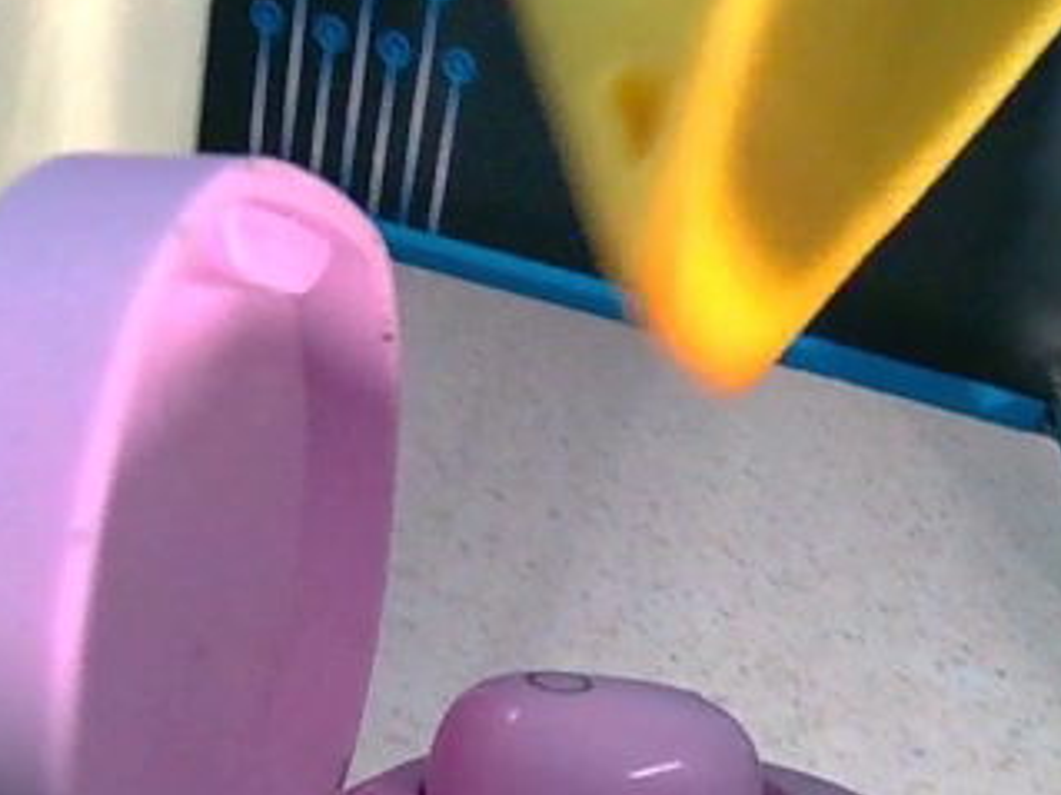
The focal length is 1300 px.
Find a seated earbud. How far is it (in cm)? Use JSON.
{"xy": [550, 763], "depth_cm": 7.6}
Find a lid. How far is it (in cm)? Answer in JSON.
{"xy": [18, 786], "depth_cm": 4.0}
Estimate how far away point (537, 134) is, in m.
0.714
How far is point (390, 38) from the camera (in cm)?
70.3
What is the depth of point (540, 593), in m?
0.448
